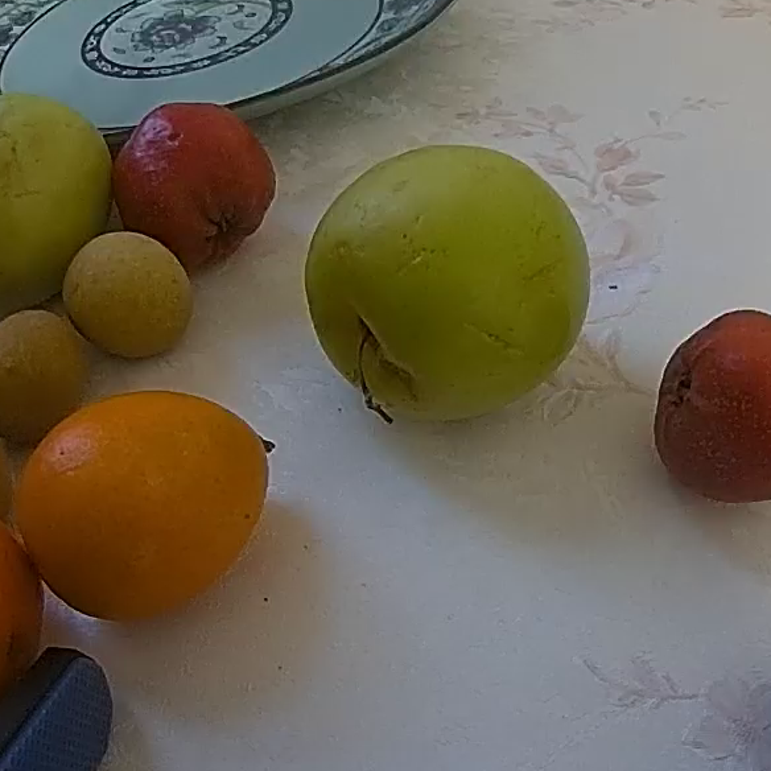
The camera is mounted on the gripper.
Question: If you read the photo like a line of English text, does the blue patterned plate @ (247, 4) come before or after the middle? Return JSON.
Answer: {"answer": "before"}

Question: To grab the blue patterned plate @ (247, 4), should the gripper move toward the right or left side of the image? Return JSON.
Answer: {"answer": "left"}

